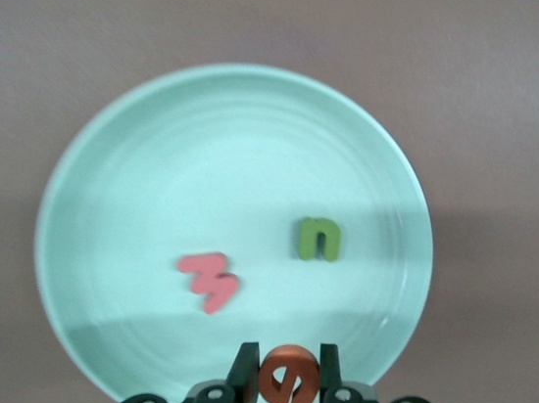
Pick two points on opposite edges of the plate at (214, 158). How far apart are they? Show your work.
Physical size ~ 19.3 cm
Opposite edges: (35, 251), (428, 210)
Apparent size = sqrt((428 - 35)**2 + (251 - 210)**2) = 395 px
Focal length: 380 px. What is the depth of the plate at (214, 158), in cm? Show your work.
Depth = focal length * physical size / apparent size = 380 * 19.3 / 395 = 18.6 cm
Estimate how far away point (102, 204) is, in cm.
19.0
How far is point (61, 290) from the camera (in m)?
0.19
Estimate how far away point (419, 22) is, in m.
0.20
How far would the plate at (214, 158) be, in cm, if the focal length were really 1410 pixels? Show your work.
Depth = focal length * physical size / apparent size = 1410 * 19.3 / 395 = 68.9 cm
